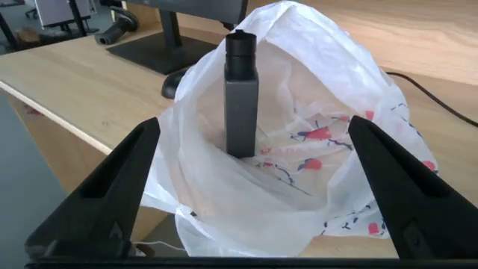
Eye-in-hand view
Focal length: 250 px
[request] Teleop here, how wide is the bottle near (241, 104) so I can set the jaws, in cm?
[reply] 3.1 cm
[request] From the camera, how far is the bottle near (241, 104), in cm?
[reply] 24.1 cm
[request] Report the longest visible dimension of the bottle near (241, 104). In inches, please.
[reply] 5.3 in
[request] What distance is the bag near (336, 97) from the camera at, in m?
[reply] 0.325 m
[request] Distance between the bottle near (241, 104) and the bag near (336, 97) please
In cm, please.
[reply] 15.4 cm
